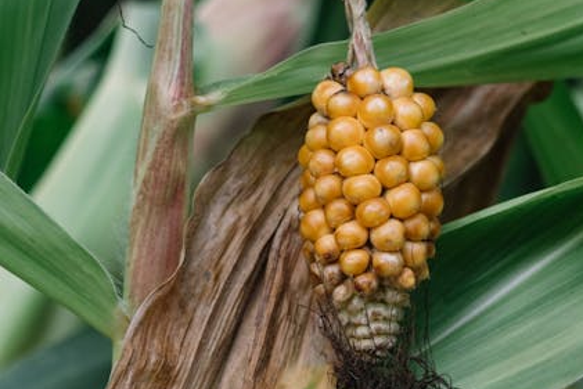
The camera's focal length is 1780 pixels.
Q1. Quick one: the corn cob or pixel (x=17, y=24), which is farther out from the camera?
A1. Pixel (x=17, y=24)

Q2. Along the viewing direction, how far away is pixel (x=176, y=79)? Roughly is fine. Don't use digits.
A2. Forty-nine centimetres

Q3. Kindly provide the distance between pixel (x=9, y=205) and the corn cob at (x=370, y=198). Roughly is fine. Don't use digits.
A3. Ten centimetres

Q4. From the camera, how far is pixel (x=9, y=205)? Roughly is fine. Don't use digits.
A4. Forty-seven centimetres

